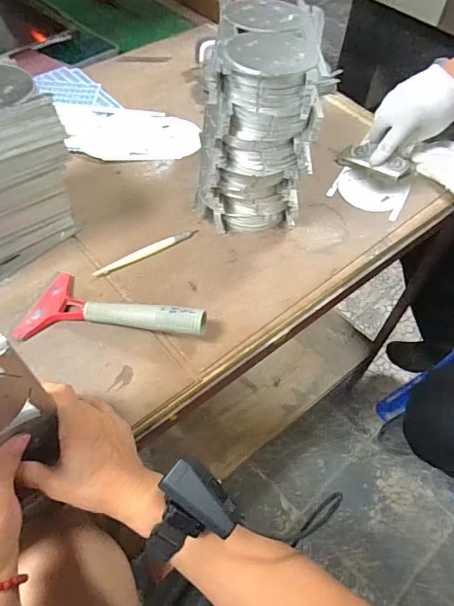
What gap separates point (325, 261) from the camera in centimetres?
54.6

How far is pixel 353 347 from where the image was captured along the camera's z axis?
1.05 m

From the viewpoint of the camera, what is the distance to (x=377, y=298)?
4.862 feet

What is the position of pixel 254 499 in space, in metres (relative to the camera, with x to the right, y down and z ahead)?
(0.075, 0.541, 1.062)

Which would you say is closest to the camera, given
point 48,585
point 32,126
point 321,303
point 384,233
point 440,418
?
point 48,585

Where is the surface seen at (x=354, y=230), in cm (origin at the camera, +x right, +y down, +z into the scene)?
(17.8, -9.9, 58.1)

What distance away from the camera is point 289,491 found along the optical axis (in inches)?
42.01

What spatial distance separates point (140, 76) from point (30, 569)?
2.595ft

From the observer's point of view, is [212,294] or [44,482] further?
[212,294]

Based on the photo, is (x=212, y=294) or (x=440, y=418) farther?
(x=440, y=418)

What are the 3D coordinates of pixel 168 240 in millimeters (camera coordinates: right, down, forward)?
(-76, -80, 549)

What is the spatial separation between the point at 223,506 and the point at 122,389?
0.17m

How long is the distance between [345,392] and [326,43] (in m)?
2.14

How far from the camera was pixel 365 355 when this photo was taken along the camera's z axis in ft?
3.41

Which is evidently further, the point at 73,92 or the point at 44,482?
the point at 73,92

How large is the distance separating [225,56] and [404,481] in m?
1.10

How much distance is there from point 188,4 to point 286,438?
1129 millimetres

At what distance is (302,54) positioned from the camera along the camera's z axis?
0.45 metres

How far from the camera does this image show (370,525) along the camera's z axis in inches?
39.92

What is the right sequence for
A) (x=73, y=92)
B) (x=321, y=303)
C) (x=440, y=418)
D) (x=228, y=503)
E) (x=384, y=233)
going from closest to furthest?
1. (x=228, y=503)
2. (x=321, y=303)
3. (x=384, y=233)
4. (x=440, y=418)
5. (x=73, y=92)

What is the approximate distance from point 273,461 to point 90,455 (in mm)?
881

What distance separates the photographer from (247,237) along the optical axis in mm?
570

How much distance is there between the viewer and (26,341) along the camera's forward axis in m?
0.45
